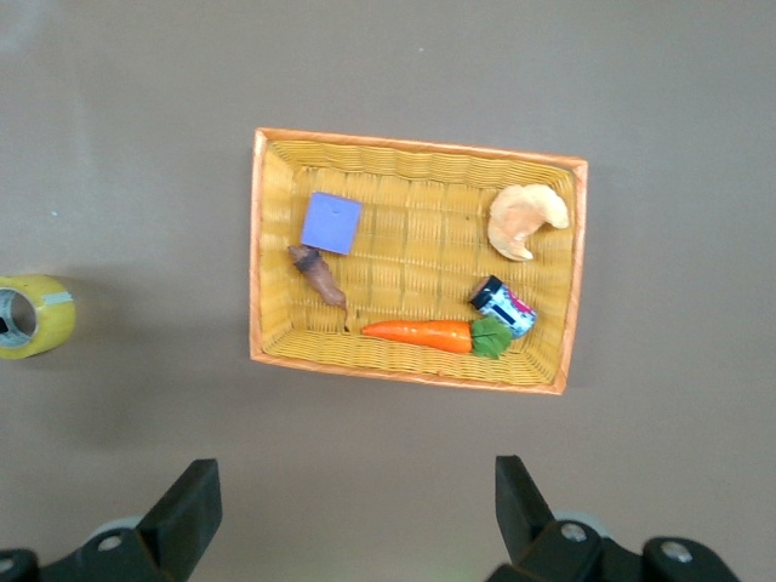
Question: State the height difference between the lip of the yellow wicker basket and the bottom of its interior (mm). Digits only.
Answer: 67

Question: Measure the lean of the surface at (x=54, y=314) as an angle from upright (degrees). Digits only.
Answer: 3

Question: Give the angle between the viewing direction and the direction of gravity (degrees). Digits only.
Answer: 7

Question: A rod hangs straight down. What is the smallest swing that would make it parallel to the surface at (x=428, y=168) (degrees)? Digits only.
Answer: 23

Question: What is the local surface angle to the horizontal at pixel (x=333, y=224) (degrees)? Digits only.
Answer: 5

